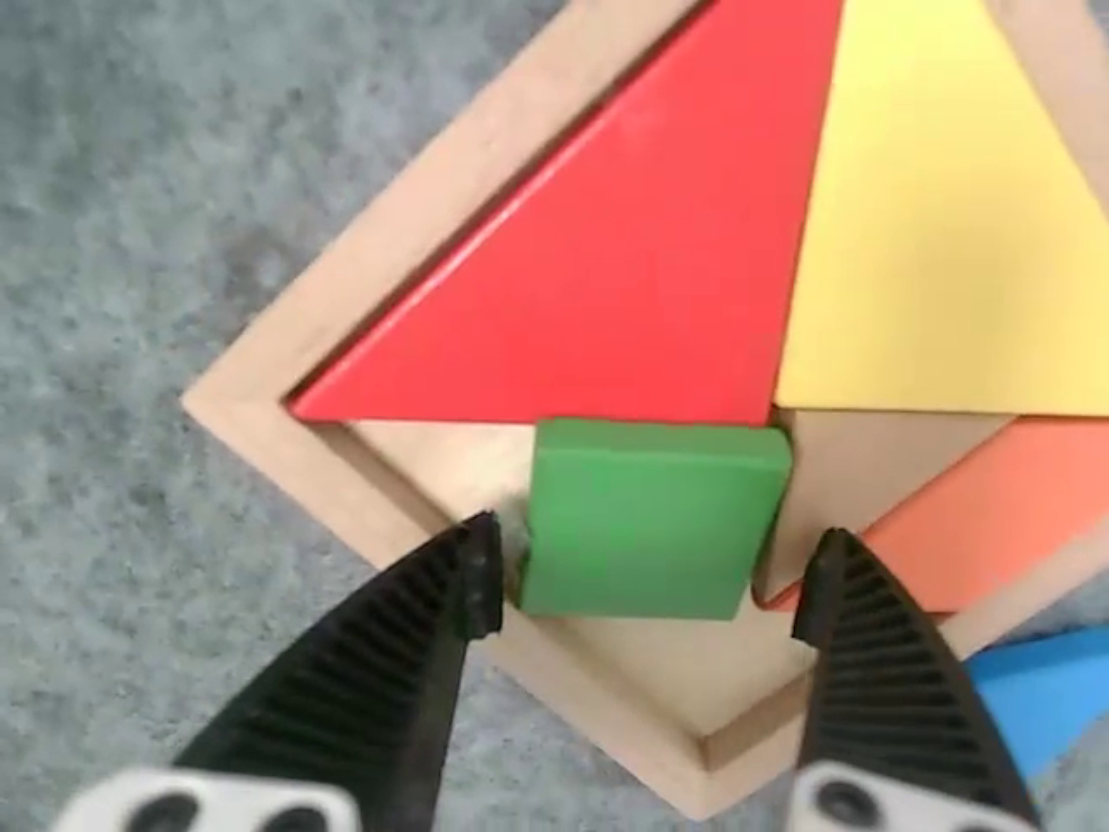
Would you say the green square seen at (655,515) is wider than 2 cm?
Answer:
yes
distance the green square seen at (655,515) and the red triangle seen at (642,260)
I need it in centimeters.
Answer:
The actual distance between the green square seen at (655,515) and the red triangle seen at (642,260) is close to 3.8 cm.
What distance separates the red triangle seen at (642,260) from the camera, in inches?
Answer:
From the lens, the red triangle seen at (642,260) is about 4.2 in away.
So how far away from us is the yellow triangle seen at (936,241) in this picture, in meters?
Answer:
Along the camera's viewing axis, the yellow triangle seen at (936,241) is 0.108 m out.
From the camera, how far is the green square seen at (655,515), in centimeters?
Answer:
Measured from the camera, the green square seen at (655,515) is 11.7 cm away.
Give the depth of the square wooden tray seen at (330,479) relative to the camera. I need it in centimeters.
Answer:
The range from the camera to the square wooden tray seen at (330,479) is 11.9 cm.
